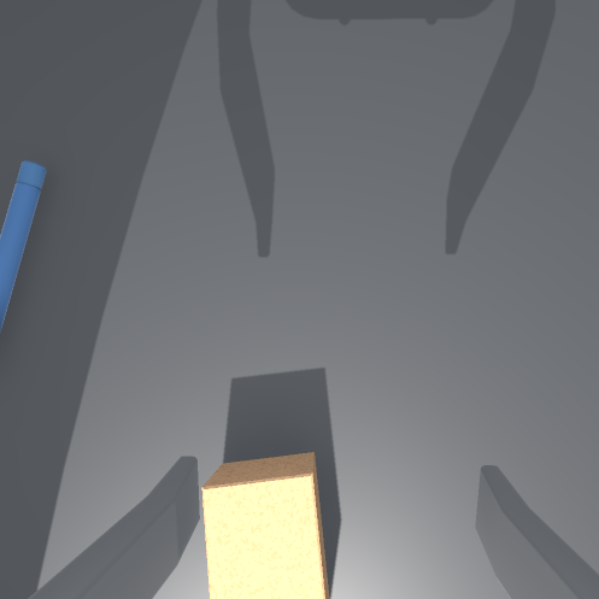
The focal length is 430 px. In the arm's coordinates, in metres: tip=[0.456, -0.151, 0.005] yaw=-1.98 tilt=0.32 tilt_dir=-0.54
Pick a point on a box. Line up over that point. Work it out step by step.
Box: at (266, 545)
Going straight down, the gripper lands at: (332, 434)
Offset right in the image ≈ -0.024 m
Offset up in the image ≈ -0.033 m
Image right, in the arm's axes = (cos(yaw), sin(yaw)) = (cos(-1.98), sin(-1.98)) = (-0.398, -0.917)
Image up, in the arm's axes = (-sin(yaw), cos(yaw)) = (0.917, -0.398)
Move = offset right × image right + offset up × image up = -0.024 × (-0.398, -0.917) + (-0.033) × (0.917, -0.398) = (-0.021, 0.035) m
New position = tip + move = (0.456, -0.151) + (-0.021, 0.035) = (0.435, -0.116) m
Distance to move = √((-0.021)² + 0.035²) = 0.041 m
Lined up already (within 0.02 m)? 0.041 ≥ 0.02, so no
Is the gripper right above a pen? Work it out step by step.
Pen: at (18, 228)
Going straight down, the gripper lands at: (332, 434)
Offset right in the image ≈ -0.146 m
Offset up in the image ≈ 0.091 m
Image right, in the arm's axes = (cos(yaw), sin(yaw)) = (cos(-1.98), sin(-1.98)) = (-0.398, -0.917)
Image up, in the arm's axes = (-sin(yaw), cos(yaw)) = (0.917, -0.398)
Move = offset right × image right + offset up × image up = -0.146 × (-0.398, -0.917) + 0.091 × (0.917, -0.398) = (0.142, 0.098) m
New position = tip + move = (0.456, -0.151) + (0.142, 0.098) = (0.598, -0.053) m
Distance to move = √(0.142² + 0.098²) = 0.173 m
Lined up (within 0.02 m)? 0.173 ≥ 0.02, so no
